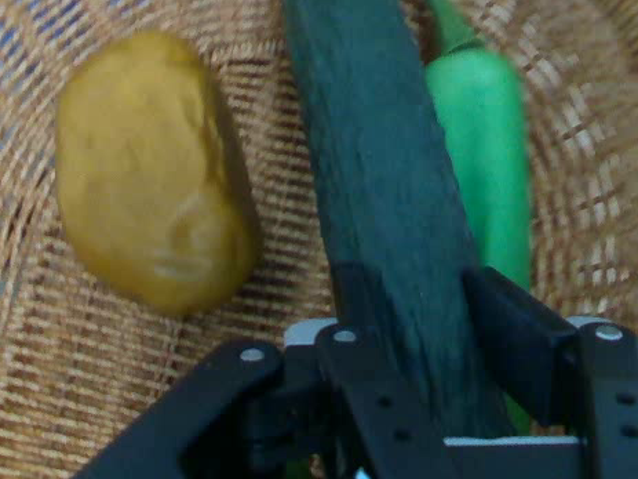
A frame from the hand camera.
[request] farther from camera: the spot at pixel (116, 409) than the spot at pixel (405, 227)? Answer yes or no.
[reply] Yes
[request] From the viewpoint of this shot, is the dark cucumber @ (383, 173) under 10 centimetres away? Answer yes or no.
[reply] No
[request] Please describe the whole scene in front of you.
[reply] I'm looking down into a tan woven basket holding a lumpy yellowish-brown item on the left, a long dark green one in the middle and a smooth bright green one on the right. My black gripper fingers reach in from the bottom of the view, on either side of the dark green item. The image is a little blurry.
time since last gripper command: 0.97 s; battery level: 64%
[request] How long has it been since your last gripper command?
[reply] 0.97 s
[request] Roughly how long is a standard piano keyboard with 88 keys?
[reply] A standard 88-key piano keyboard is about 1.2 metres long.
[request] What is the direct line distance between the spot at pixel (116, 409) and the spot at pixel (76, 316)? Measure in cm. Roughly is fine.
[reply] 4 centimetres
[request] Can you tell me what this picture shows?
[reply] It shows my black gripper around a long dark green cucumber-like item in a woven basket, with a yellowish-brown potato-like item and a bright green pepper-like item beside it.
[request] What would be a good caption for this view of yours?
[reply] A robot gripper reaching for vegetable-like items in a woven basket.
